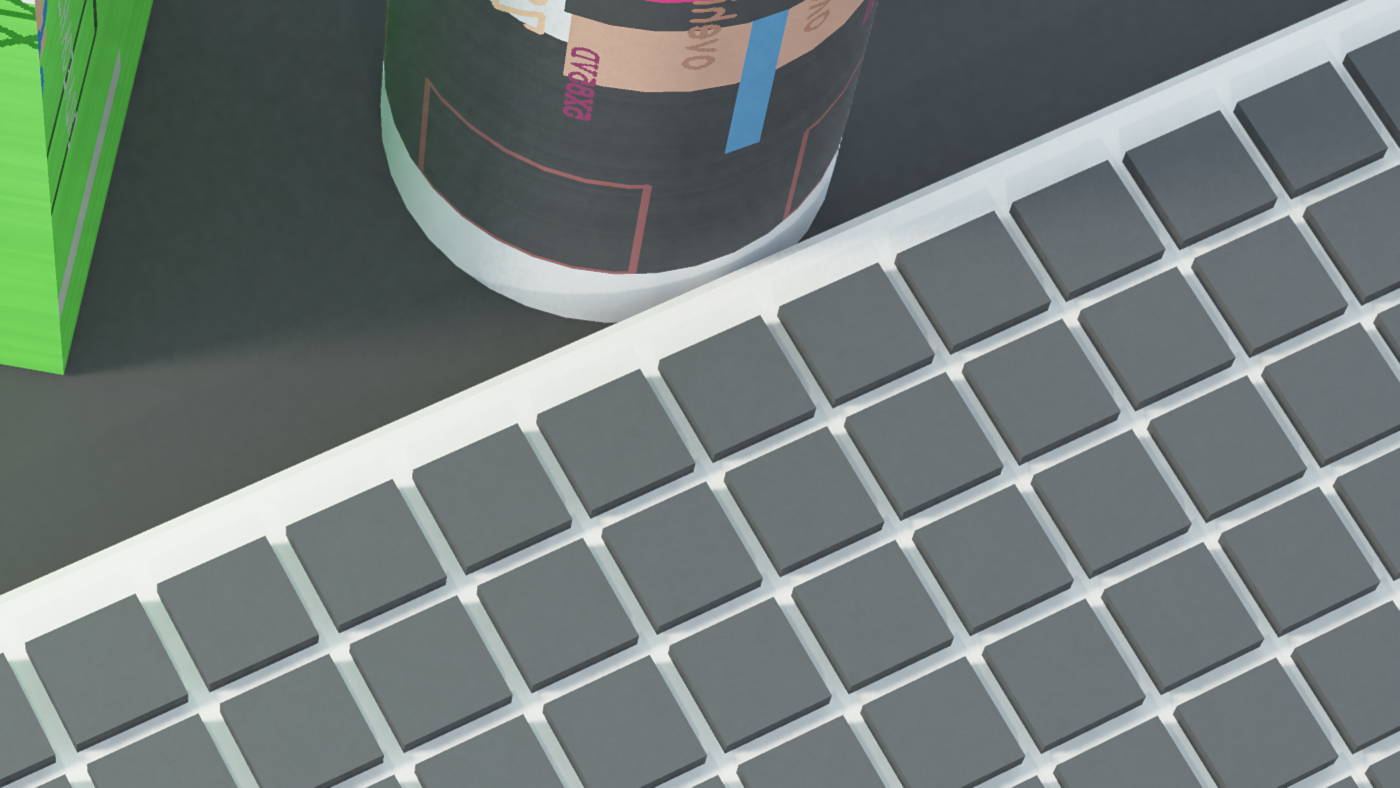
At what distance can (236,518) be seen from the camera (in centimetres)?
57.4

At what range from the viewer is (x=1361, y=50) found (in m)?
0.620

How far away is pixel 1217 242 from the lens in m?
0.607

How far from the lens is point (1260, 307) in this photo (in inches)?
23.62

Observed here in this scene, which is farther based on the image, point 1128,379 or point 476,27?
point 1128,379

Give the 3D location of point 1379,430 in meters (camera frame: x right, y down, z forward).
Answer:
(0.094, 0.005, 0.593)

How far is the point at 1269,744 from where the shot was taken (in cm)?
57.1

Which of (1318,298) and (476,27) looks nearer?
(476,27)

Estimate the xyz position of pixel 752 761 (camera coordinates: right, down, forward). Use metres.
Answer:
(0.007, 0.048, 0.562)

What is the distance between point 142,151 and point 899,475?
0.395 feet

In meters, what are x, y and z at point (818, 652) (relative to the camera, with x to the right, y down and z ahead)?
(0.016, 0.035, 0.573)

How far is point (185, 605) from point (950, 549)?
0.339 ft

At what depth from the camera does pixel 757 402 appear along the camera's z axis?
0.586 m

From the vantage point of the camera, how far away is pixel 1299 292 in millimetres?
602

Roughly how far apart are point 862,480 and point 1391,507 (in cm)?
7.3

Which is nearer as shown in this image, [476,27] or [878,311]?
[476,27]

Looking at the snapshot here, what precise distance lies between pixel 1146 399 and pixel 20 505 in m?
0.156

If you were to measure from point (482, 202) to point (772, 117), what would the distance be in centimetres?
4.7

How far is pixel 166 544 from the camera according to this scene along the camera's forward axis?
0.571 meters

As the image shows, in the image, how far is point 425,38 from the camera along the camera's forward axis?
1.864 feet

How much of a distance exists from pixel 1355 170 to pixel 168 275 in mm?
171
